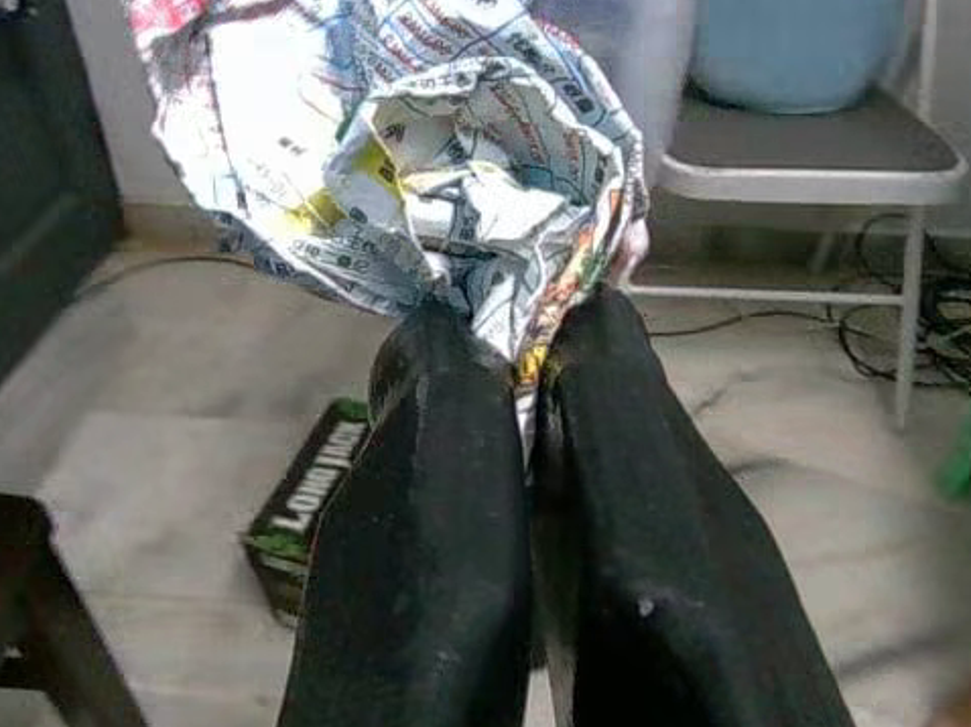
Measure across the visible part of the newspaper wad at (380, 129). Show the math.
Actual size ≈ 5.1 cm
Opposite edges: (181, 176), (605, 77)
Apparent size = √((605 - 181)² + (176 - 77)²) = 435 px
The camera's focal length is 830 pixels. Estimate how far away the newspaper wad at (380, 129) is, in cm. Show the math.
Depth = focal length × actual size / apparent size = 830 × 5.1 / 435 = 9.7 cm
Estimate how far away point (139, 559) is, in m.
0.969
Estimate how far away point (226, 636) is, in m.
0.901
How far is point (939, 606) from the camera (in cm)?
89.9
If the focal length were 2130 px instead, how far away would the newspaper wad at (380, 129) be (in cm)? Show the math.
Depth = focal length × actual size / apparent size = 2130 × 5.1 / 435 = 25.0 cm
